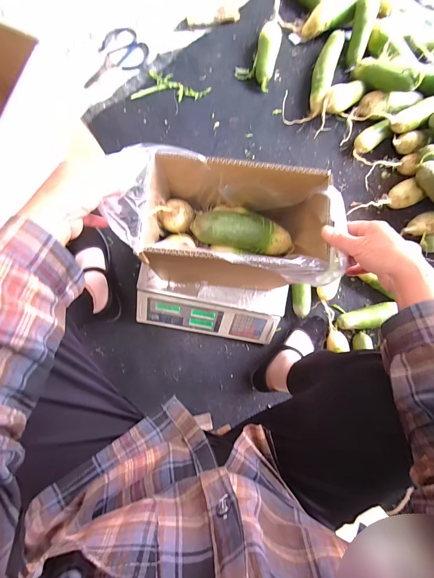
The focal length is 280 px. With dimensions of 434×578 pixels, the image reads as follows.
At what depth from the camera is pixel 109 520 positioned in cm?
22.7

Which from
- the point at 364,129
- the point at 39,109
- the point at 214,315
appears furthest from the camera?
the point at 364,129

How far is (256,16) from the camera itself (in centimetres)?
81.7

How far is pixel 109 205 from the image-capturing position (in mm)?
357

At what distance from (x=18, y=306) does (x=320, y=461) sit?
0.434 m

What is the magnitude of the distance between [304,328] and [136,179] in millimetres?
525

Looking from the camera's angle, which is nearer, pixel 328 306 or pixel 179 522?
pixel 179 522

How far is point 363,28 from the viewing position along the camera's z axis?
2.533 feet

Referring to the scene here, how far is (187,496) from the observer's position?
0.852 ft

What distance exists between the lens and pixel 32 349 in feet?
0.828

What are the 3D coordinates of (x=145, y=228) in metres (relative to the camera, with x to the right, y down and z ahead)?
(-0.097, -0.081, 0.379)

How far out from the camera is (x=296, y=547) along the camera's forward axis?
230mm

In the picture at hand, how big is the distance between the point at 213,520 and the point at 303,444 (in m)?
0.250

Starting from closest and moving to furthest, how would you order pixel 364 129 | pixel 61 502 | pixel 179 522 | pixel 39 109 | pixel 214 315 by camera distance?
1. pixel 179 522
2. pixel 61 502
3. pixel 39 109
4. pixel 214 315
5. pixel 364 129

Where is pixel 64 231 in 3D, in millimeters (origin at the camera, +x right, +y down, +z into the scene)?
(-160, -60, 296)

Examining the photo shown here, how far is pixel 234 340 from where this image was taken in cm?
72.7

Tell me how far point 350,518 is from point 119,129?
0.940 metres

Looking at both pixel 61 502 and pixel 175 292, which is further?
pixel 175 292

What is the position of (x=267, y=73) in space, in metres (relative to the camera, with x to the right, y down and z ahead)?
(0.138, -0.591, 0.773)

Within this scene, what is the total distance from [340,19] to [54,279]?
3.390 feet

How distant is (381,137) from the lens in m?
0.764

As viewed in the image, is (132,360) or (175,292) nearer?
(175,292)

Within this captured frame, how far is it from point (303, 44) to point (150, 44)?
44.4 centimetres
